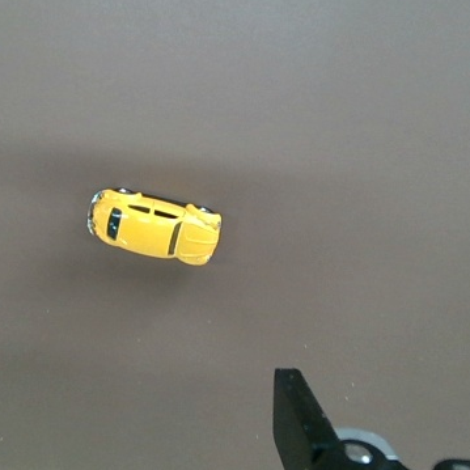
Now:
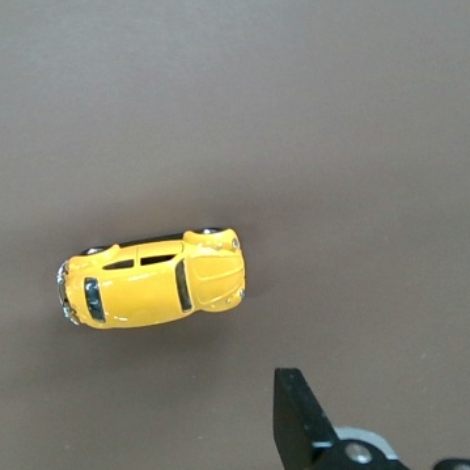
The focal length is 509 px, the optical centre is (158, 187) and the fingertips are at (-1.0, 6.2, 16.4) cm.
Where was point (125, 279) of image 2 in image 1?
[138, 219]
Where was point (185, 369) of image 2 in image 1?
[148, 292]
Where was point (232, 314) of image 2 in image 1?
[195, 268]
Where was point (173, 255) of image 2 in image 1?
[176, 217]
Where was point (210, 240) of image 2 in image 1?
[203, 216]
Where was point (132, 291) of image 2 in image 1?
[140, 228]
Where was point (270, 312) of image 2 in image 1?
[221, 277]
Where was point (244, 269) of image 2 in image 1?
[216, 243]
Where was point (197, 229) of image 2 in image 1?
[196, 205]
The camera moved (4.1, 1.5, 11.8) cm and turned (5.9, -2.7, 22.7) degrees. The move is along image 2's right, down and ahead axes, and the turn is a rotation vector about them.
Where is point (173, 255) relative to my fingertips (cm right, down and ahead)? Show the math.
Same point in image 1: (176, 217)
Lens distortion: small
With the camera's turn undone = (176, 217) rotated by (-5.9, 2.7, -22.7) degrees = (220, 255)
Disparity in x = 220 - 173 = 47 px
Pixels from centre = 220 - 158 = 62 px
Depth = (focal length * move right - pixels from centre * move ahead) / disparity = (509 * 4.1 - 62 * 11.8) / 47 = (2086.9 - 731.6) / 47 = 1355.3 / 47 = 28.8 cm
Right of the camera = (x - centre x) * depth / focal length = (173 - 158) * 28.8 / 509 = 0.8 cm
Down from the camera = (y - centre y) * depth / focal length = (255 - 187) * 28.8 / 509 = 3.8 cm
From the fingertips = (right, down, depth) - fingertips = (0.8, 3.8, 28.8) - (-1.0, 6.2, 16.4) = (1.8, -2.4, 12.4) cm
If I closed now, would that point be between the fingertips? no
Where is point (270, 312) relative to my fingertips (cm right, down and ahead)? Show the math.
Same point in image 1: (221, 277)
Lens distortion: small
With the camera's turn undone = (221, 277) rotated by (-5.9, 2.7, -22.7) degrees = (288, 295)
Disparity in x = 288 - 270 = 18 px
Pixels from centre = 288 - 158 = 130 px
Depth = (focal length * move right - pixels from centre * move ahead) / disparity = (509 * 4.1 - 130 * 11.8) / 18 = (2086.9 - 1534) / 18 = 552.9 / 18 = 30.7 cm
Right of the camera = (x - centre x) * depth / focal length = (270 - 158) * 30.7 / 509 = 6.8 cm
Down from the camera = (y - centre y) * depth / focal length = (312 - 187) * 30.7 / 509 = 7.5 cm
From the fingertips = (right, down, depth) - fingertips = (6.8, 7.5, 30.7) - (-1.0, 6.2, 16.4) = (7.8, 1.3, 14.3) cm
If I closed now, would that point be between the fingertips? no
